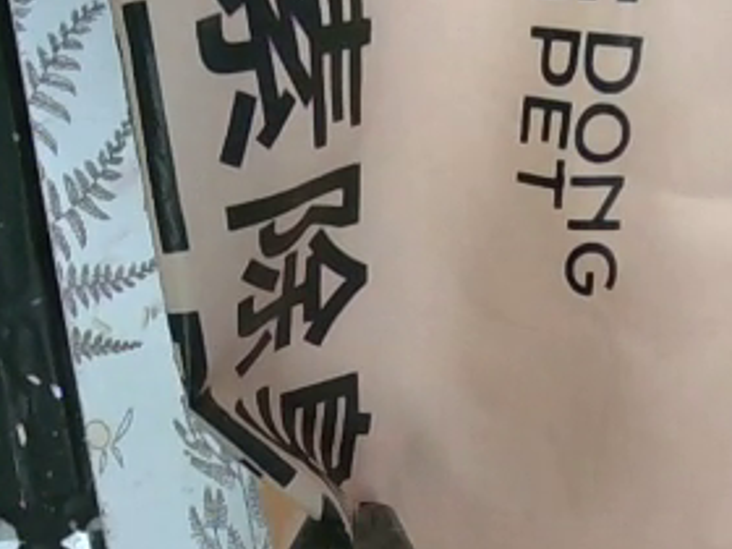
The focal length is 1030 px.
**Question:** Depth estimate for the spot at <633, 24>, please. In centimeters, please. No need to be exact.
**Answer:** ~13 cm

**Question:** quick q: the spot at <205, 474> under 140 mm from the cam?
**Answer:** no

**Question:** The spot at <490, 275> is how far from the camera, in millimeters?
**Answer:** ~134 mm

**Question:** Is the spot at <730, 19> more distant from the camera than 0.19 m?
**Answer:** no

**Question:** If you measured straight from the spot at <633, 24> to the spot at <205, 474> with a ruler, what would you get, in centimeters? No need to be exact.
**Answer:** ~20 cm

